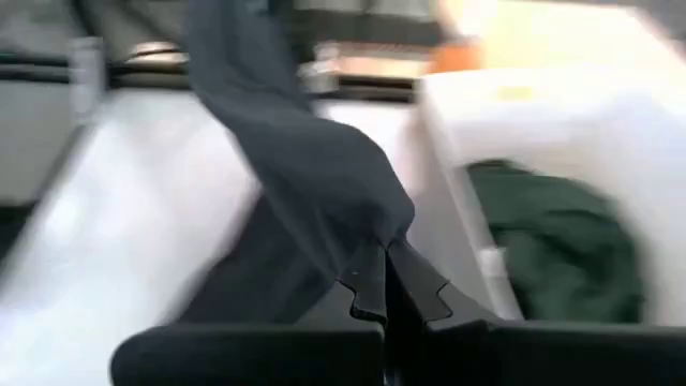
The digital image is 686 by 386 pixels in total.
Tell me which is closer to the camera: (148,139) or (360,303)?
(360,303)

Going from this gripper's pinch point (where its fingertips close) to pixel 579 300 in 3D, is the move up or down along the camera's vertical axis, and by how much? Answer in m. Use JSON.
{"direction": "down", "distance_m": 0.114}

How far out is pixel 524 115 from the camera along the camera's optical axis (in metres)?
0.513

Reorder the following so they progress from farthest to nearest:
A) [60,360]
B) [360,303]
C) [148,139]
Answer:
[148,139]
[60,360]
[360,303]

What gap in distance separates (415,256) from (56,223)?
1.995 feet

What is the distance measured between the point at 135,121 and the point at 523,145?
2.274 ft

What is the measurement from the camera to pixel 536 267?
1.477 feet

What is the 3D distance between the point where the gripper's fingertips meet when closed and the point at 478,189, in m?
0.465

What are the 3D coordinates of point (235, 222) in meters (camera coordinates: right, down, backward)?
(-0.172, 0.044, -0.549)

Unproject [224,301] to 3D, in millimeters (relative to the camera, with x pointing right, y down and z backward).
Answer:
(-158, 142, -459)

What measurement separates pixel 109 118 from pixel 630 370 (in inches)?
31.06

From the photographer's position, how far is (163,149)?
2.037ft

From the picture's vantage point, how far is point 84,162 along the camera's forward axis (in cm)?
57.9

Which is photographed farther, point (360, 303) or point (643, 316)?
point (643, 316)

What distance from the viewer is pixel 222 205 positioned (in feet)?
1.860

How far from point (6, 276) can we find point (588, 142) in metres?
0.861

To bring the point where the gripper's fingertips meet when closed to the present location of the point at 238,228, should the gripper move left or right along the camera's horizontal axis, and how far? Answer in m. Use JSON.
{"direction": "left", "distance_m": 0.175}

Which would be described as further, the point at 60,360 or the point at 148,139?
the point at 148,139

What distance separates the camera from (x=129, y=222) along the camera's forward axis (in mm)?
524

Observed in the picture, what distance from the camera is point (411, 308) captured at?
0.225ft

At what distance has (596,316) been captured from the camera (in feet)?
1.333

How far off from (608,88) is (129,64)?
33.33 inches

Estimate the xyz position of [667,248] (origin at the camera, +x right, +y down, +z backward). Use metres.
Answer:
(0.425, 0.070, -0.451)

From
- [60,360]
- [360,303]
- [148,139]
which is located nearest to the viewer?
[360,303]

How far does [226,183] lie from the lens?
59.4cm

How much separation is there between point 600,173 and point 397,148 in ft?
1.135

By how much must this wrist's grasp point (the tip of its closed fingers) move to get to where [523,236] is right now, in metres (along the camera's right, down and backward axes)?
(0.235, 0.039, -0.363)
